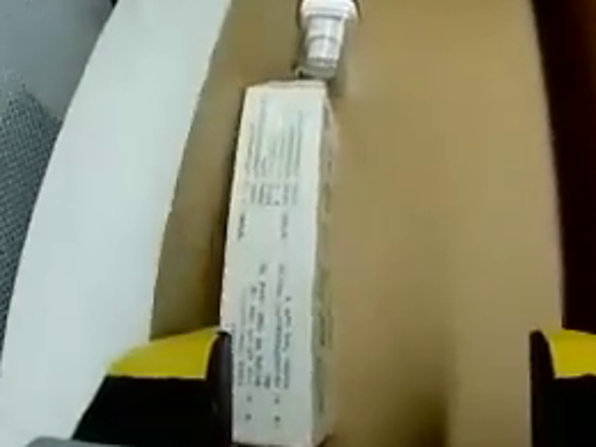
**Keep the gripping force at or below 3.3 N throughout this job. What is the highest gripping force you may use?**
3.3 N

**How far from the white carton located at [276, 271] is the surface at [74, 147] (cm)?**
around 17.2 centimeters

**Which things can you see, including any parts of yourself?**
Long printed carton, small capped bottle, tan surface, gripper fingers

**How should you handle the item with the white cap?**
Gently, keeping it upright

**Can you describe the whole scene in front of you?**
The view looks down onto a tan surface with a pale curved strip along its left side. A long, narrow printed box lies on it, and a small clear container with a white cap is just beyond the box. Black and yellow gripper fingers show at the lower left and right.

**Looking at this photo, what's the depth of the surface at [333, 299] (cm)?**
around 19.7 centimeters

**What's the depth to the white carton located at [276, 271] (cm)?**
around 14.0 centimeters

